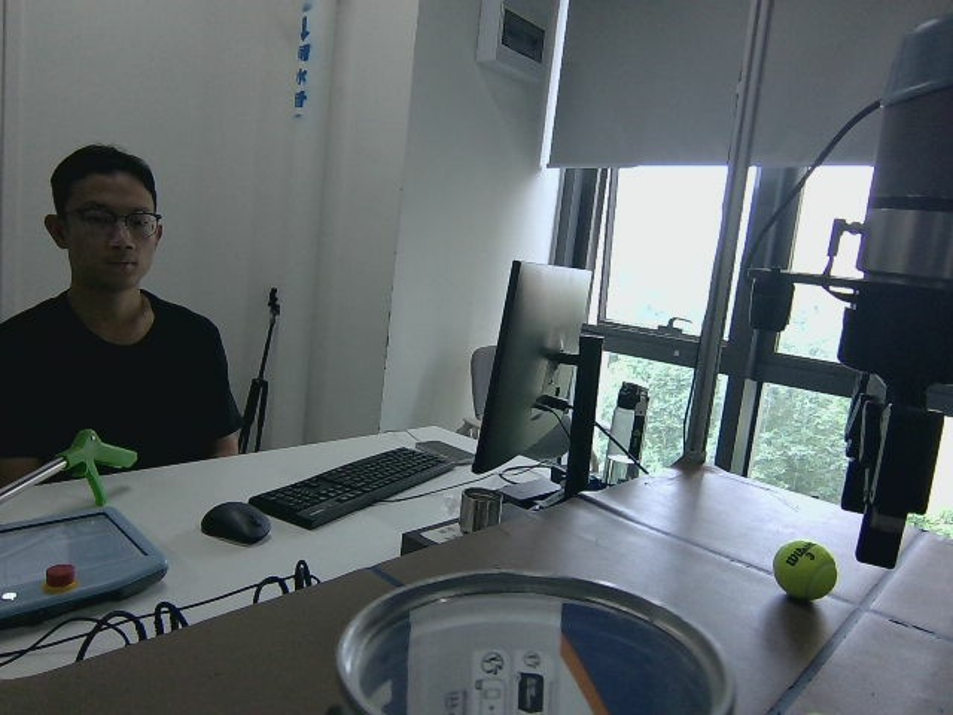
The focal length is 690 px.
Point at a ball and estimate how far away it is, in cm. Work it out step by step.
Location: (806, 566)
Edges: (804, 541), (804, 599)
Span in the image = 599 - 541 = 58 px
Real span ≈ 6.4 cm
Distance from the camera = focal length * real span / span in the image = 690 * 6.4 / 58 = 76.1 cm
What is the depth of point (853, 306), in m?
0.40
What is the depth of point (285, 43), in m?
2.50
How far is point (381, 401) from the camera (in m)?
2.43
